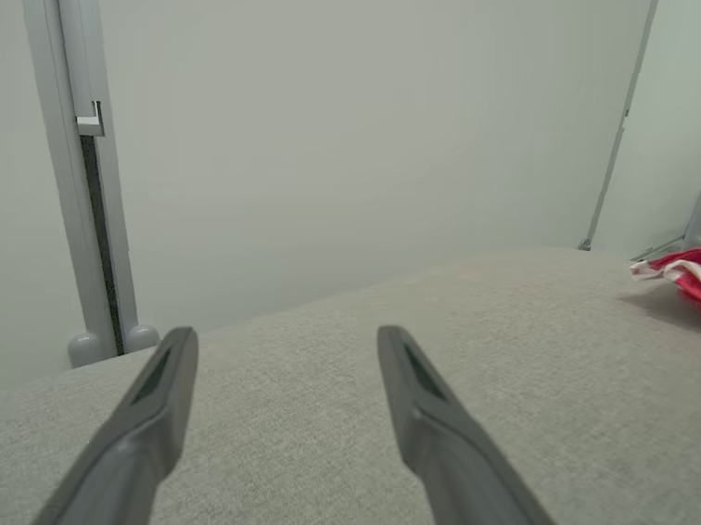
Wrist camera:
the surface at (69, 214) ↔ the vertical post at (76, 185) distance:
0.033 meters.
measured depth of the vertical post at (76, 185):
0.474 meters.
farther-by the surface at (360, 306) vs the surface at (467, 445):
0.284 meters.
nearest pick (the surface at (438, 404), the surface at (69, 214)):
The surface at (438, 404).
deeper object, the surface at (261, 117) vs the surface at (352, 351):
The surface at (261, 117).
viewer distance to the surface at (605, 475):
0.185 meters.
